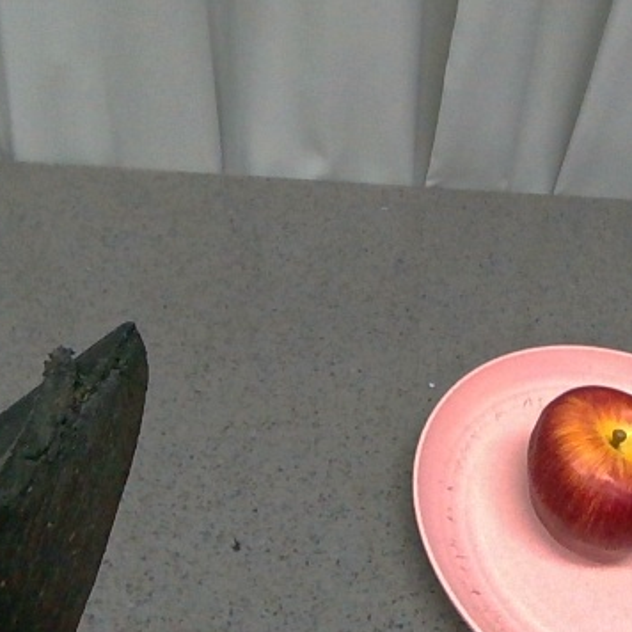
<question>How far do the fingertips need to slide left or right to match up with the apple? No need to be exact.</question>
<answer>10 centimeters right</answer>
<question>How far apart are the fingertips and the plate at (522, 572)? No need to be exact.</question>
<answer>31 centimeters</answer>
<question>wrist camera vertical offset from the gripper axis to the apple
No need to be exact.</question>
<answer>20 centimeters down</answer>
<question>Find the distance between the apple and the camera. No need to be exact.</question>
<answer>34 centimeters</answer>
